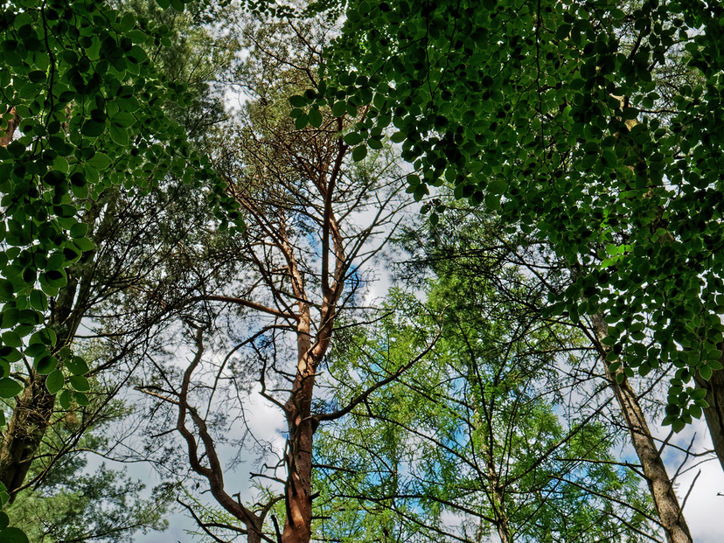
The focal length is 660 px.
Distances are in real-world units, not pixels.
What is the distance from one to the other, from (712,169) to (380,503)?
4292 mm

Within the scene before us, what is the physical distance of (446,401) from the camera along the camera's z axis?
8113 millimetres

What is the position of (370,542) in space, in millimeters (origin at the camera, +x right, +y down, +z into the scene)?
(78, 3122, 7965)

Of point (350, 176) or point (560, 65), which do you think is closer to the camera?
point (560, 65)

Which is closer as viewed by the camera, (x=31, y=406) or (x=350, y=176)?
(x=31, y=406)

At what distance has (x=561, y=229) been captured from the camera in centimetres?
410

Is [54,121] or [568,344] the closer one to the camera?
[54,121]

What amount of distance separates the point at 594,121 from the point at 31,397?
6331mm

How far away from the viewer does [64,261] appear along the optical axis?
2.02m

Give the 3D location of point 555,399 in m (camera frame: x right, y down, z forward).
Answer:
(2.01, 1.31, 7.15)

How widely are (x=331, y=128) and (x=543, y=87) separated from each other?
15.5ft

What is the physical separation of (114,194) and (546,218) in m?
6.37

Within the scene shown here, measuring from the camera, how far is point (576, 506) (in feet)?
26.4

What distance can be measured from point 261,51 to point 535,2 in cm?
554

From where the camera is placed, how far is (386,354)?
905 centimetres

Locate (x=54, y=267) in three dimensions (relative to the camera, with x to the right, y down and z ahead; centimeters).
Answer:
(-95, -2, 198)

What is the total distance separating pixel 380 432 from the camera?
10.5 meters

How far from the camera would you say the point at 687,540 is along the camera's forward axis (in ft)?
19.9

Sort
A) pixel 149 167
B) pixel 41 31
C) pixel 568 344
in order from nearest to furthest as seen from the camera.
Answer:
pixel 41 31, pixel 149 167, pixel 568 344

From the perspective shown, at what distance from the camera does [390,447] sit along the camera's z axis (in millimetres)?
10395

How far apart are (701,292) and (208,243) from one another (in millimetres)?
5954

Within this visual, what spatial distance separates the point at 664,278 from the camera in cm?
331

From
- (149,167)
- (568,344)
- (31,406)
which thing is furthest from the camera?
(568,344)
